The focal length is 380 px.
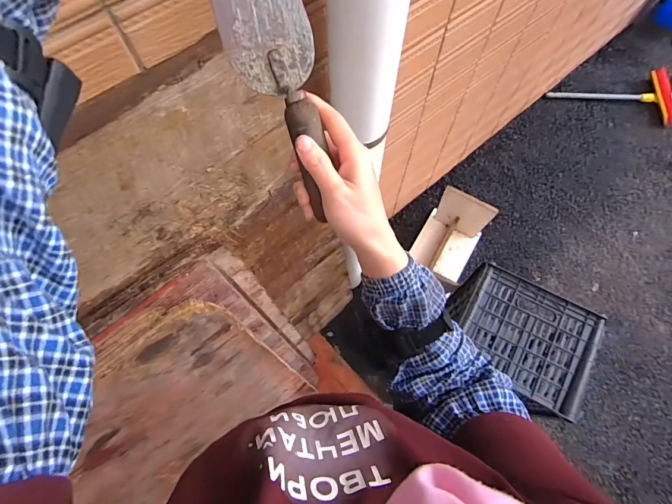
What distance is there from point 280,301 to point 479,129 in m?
1.100

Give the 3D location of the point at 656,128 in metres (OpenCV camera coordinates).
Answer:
(1.477, -0.571, 1.729)

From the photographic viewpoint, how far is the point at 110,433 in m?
0.650

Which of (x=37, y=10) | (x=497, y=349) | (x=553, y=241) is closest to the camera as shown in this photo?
(x=37, y=10)

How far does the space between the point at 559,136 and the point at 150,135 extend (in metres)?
1.843

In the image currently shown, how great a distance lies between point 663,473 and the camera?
1.212 m

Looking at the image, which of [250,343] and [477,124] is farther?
[477,124]

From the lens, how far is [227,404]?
2.826 feet

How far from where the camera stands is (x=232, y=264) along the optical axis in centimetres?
69.9

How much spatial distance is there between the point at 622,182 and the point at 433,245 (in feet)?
2.957

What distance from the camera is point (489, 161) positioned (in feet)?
5.473

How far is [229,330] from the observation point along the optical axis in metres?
0.688

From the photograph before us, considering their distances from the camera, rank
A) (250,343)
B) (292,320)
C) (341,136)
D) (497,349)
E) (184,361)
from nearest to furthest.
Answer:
1. (341,136)
2. (184,361)
3. (250,343)
4. (497,349)
5. (292,320)

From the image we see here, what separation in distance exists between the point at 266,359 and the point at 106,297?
1.250 feet

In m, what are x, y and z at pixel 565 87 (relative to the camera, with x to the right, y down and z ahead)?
(1.113, -0.801, 1.823)

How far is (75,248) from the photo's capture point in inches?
19.12

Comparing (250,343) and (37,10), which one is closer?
(37,10)

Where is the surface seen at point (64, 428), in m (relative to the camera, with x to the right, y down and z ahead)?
(-0.129, 0.084, 0.178)

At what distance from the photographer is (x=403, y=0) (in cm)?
45.0

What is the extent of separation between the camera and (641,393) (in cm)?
129.9

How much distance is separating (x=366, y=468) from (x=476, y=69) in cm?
109.9

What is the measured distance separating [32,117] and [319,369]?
48.70 inches

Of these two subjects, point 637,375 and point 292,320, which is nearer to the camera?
point 292,320
